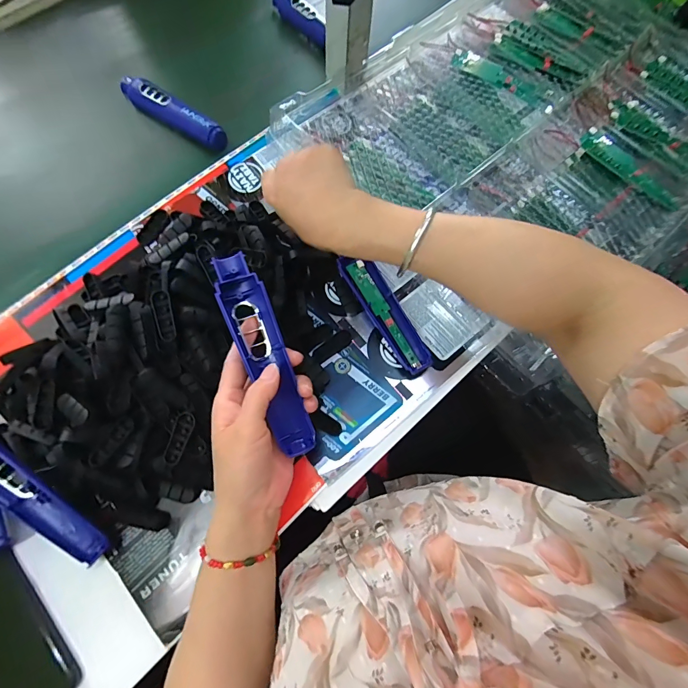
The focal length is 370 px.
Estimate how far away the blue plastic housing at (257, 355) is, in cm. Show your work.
Endpoints: (225, 257), (305, 454)
Physical size ≈ 17.8 cm
Size in the image = √((305 − 225)² + (454 − 257)²) = 213 px
Depth = focal length × physical size / size in the image = 370 × 17.8 / 213 = 30.9 cm
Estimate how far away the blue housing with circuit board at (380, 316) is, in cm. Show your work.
Endpoints: (346, 257), (423, 373)
Physical size ≈ 15.3 cm
Size in the image = √((423 − 346)² + (373 − 257)²) = 139 px
Depth = focal length × physical size / size in the image = 370 × 15.3 / 139 = 40.7 cm
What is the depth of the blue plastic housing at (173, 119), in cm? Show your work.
Endpoints: (120, 81), (226, 146)
Physical size ≈ 16.8 cm
Size in the image = √((226 − 120)² + (146 − 81)²) = 124 px
Depth = focal length × physical size / size in the image = 370 × 16.8 / 124 = 50.1 cm
